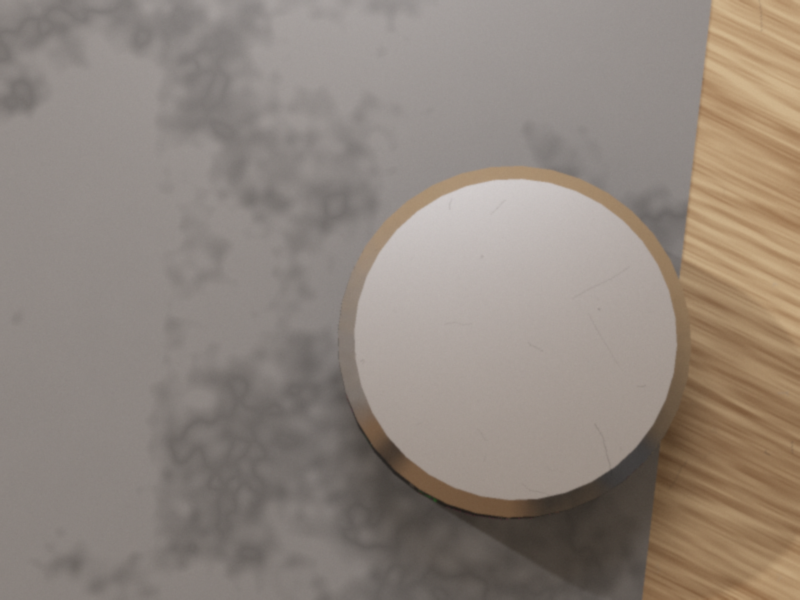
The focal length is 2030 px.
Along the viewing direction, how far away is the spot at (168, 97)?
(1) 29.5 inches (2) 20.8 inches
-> (2) 20.8 inches
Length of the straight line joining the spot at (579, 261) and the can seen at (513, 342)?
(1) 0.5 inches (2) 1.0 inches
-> (2) 1.0 inches
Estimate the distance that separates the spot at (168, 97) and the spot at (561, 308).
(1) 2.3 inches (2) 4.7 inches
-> (2) 4.7 inches
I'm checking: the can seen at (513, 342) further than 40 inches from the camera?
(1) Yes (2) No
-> (2) No
